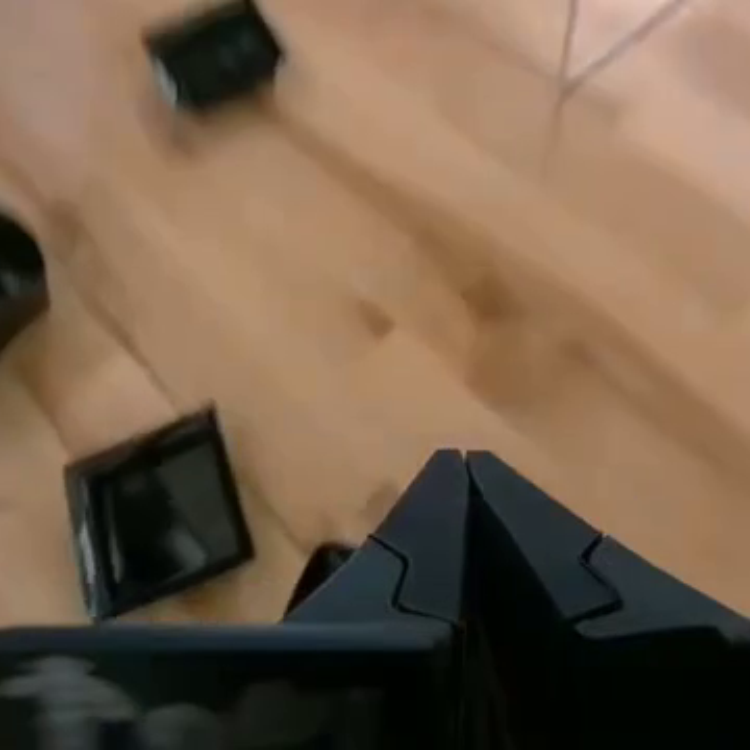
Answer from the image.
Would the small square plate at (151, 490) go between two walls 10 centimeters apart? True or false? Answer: true
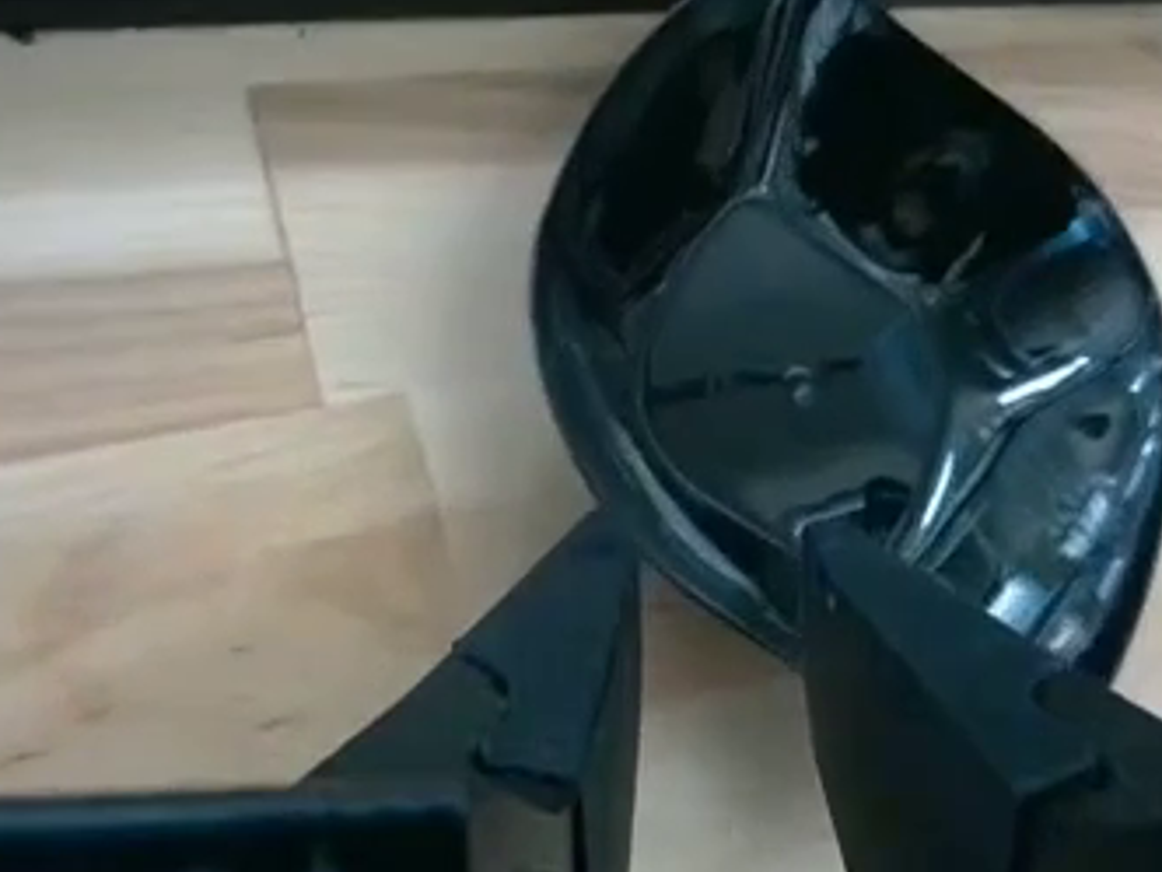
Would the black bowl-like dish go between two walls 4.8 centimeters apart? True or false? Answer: false
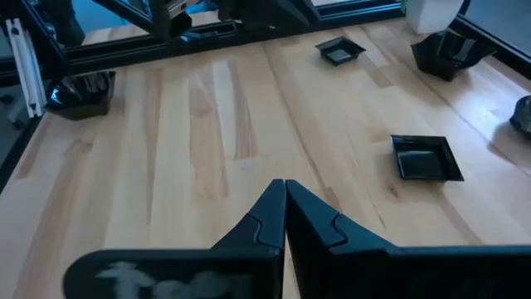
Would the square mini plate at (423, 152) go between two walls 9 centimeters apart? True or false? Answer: true
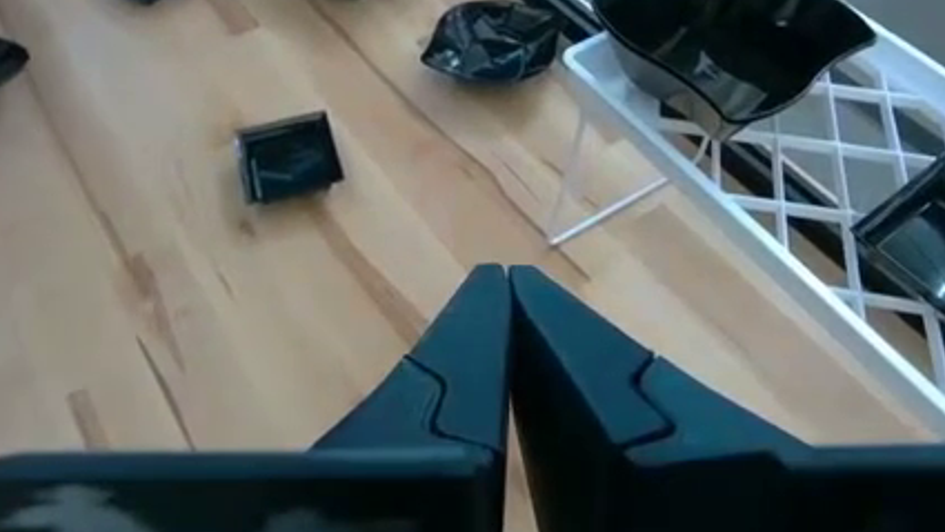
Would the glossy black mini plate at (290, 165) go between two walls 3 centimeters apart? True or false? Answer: false
